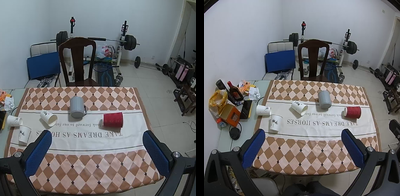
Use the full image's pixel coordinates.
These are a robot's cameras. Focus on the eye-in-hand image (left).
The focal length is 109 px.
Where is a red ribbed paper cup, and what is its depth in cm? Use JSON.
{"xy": [113, 119], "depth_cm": 56.1}
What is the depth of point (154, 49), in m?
2.35
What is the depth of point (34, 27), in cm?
110.0
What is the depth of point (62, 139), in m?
0.53
